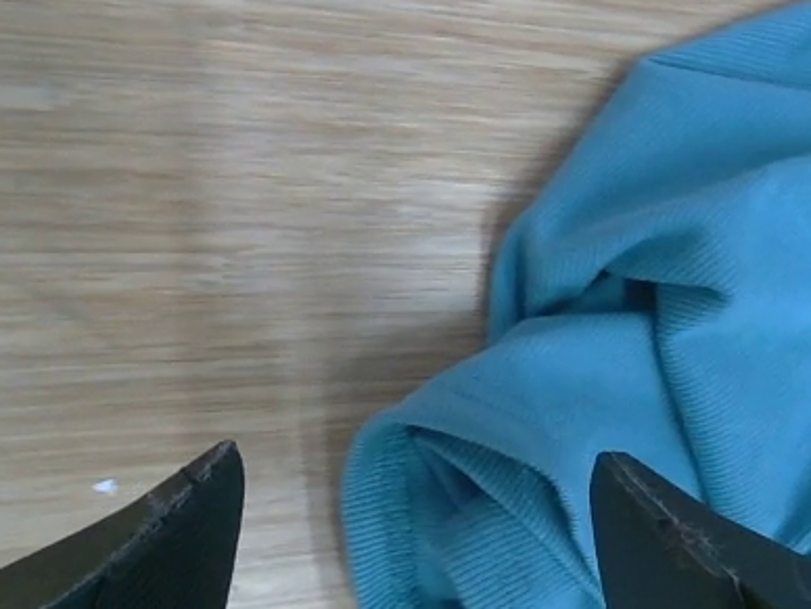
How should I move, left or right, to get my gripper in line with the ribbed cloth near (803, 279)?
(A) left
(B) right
B
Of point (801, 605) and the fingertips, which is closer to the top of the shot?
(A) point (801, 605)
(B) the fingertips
B
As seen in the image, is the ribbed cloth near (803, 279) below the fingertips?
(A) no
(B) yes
A
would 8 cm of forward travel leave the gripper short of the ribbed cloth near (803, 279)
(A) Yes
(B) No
B
